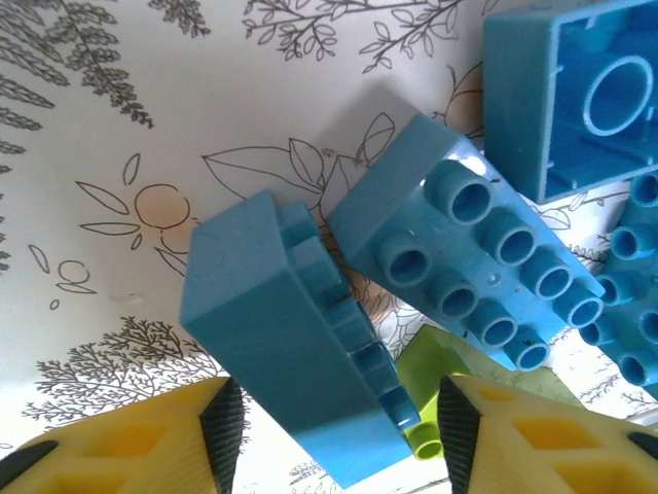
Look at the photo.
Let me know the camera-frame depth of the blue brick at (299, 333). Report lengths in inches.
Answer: 2.6 inches.
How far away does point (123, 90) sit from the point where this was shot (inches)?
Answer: 2.8 inches.
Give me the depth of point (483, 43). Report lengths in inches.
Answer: 3.1 inches.
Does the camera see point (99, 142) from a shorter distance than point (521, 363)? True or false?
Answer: True.
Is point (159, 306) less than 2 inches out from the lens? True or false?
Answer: False.
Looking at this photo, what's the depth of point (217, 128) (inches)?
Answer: 3.0 inches.
